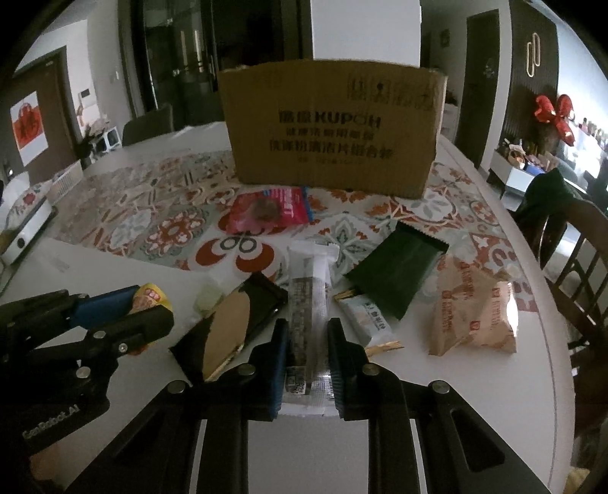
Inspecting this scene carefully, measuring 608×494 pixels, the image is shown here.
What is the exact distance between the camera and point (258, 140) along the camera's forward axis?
9.08 inches

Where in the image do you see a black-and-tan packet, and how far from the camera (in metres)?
(236,323), 0.138 metres

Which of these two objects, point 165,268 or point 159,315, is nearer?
point 159,315

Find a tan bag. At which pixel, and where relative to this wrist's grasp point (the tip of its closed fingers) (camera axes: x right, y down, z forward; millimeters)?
[471,308], offset (97, -9, -16)

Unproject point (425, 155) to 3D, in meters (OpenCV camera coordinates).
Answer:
(0.120, -0.107, 0.199)

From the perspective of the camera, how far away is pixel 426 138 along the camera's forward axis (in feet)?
0.61

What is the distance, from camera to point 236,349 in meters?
0.13

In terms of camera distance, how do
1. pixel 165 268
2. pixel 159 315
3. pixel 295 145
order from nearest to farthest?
1. pixel 159 315
2. pixel 165 268
3. pixel 295 145

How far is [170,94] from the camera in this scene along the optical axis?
1.25 meters

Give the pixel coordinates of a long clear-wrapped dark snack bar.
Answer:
(309, 304)

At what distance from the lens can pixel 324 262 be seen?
0.448 feet

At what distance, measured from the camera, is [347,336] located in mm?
139

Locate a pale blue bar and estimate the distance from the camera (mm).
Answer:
(367, 315), 140 mm

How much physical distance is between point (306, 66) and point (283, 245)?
0.559 ft

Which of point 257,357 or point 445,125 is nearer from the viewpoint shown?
point 257,357

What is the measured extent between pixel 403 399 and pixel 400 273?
0.370ft

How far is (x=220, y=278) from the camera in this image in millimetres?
179

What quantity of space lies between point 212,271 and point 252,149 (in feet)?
0.49

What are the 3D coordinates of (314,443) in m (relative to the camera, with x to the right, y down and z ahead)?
(0.003, 0.097, 0.098)

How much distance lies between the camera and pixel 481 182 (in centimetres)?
28.4

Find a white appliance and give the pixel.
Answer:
[27,228]

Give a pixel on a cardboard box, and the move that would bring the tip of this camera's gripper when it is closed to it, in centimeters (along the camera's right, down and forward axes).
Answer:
(331, 129), offset (2.2, -16.7, 7.7)

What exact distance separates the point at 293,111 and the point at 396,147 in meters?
0.11
